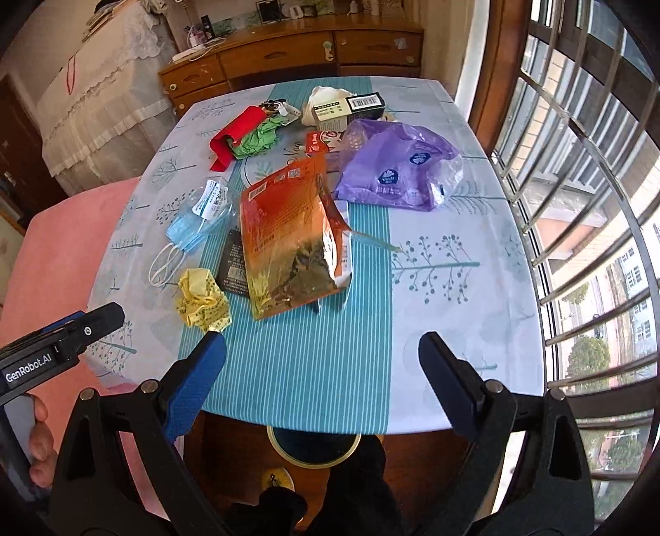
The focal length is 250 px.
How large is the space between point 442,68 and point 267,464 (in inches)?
56.27

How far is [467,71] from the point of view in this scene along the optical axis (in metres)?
0.47

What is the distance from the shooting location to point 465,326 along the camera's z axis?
0.22m

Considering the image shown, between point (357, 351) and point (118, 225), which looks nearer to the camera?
point (357, 351)

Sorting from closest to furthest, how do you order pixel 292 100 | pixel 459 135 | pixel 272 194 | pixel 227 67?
pixel 272 194 < pixel 459 135 < pixel 292 100 < pixel 227 67

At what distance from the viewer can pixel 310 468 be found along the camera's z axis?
469mm

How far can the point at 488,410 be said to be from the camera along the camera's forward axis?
0.06m

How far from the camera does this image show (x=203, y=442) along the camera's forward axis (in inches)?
27.80

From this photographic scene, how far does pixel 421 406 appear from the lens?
0.19 m

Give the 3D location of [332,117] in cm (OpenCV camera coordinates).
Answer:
(1.2, -18.0, 28.8)

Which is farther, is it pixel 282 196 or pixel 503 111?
pixel 503 111

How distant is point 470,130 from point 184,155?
1.776 ft

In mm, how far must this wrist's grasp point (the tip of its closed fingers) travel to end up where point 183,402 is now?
80

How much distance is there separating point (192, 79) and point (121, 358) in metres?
1.17

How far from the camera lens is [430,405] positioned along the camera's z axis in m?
0.19

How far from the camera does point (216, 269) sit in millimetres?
285

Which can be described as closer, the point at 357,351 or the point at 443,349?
the point at 443,349

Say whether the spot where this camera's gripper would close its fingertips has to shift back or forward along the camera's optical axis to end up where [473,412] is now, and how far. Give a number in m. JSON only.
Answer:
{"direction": "back", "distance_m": 0.071}

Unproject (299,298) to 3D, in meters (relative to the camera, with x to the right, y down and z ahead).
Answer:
(-0.021, 0.034, 0.219)

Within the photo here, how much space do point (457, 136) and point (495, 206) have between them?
0.16 meters

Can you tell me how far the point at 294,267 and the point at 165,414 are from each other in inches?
6.60

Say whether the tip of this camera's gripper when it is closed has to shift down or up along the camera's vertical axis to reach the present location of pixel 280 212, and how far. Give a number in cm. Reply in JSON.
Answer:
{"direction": "up", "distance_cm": 8.0}

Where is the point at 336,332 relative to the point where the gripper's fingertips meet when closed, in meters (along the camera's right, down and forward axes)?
(0.012, 0.034, 0.107)

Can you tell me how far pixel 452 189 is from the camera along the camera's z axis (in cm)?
26.5

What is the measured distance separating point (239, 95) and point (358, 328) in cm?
59.6

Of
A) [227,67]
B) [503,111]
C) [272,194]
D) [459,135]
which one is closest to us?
[272,194]

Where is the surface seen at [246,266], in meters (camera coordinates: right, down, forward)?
(-0.080, 0.008, 0.257)
